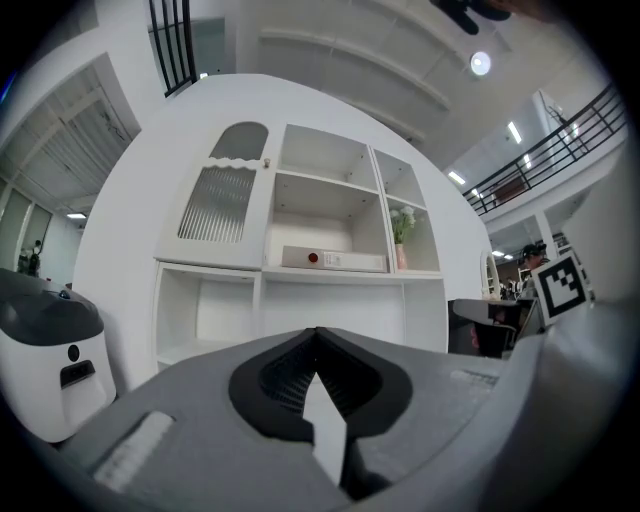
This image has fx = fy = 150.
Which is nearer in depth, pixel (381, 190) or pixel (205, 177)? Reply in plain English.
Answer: Pixel (205, 177), I think.
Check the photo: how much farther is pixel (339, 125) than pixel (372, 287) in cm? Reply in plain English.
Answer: By about 33.0 centimetres.
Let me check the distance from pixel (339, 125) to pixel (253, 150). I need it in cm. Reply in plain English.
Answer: Roughly 103.0 centimetres in a straight line.
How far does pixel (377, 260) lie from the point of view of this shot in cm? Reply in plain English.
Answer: I'd say 46.1 centimetres.
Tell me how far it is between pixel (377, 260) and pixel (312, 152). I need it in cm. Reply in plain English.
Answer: 63.6 centimetres
